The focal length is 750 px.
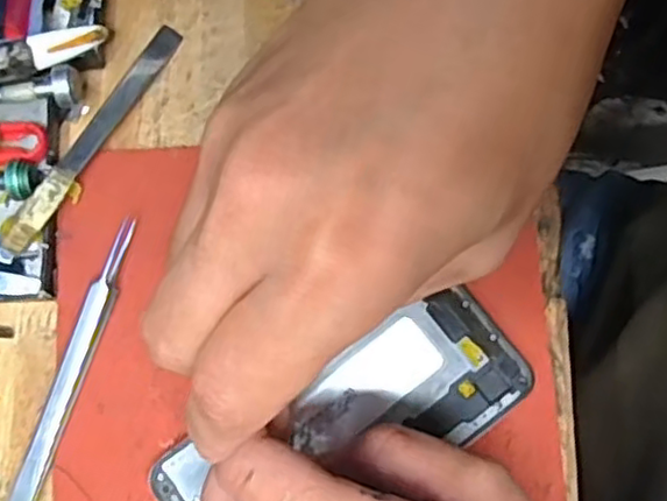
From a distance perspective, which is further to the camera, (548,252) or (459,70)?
(548,252)

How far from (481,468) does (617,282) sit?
0.728 feet

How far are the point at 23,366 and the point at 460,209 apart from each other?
229 mm

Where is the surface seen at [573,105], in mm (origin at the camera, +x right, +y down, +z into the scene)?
(53, -32, 170)

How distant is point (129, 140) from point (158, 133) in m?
0.013

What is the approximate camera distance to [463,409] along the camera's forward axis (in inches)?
11.97

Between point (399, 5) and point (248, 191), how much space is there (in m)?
0.053

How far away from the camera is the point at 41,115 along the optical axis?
0.330 meters

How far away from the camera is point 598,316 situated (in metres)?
0.436

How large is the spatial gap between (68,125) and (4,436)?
137 mm

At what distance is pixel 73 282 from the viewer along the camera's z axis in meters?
0.317

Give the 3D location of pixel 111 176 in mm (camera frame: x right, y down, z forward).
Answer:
(-98, -33, 326)

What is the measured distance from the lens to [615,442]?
1.215 ft

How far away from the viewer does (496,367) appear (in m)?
0.308

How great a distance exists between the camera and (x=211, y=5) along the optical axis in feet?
1.138

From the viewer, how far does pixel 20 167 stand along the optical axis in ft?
1.019

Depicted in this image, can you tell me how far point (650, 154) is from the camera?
96.7cm

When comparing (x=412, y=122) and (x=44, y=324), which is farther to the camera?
(x=44, y=324)

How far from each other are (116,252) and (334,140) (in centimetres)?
18.0

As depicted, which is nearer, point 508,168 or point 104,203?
point 508,168

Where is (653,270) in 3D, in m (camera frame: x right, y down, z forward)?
(0.167, 0.010, 0.402)
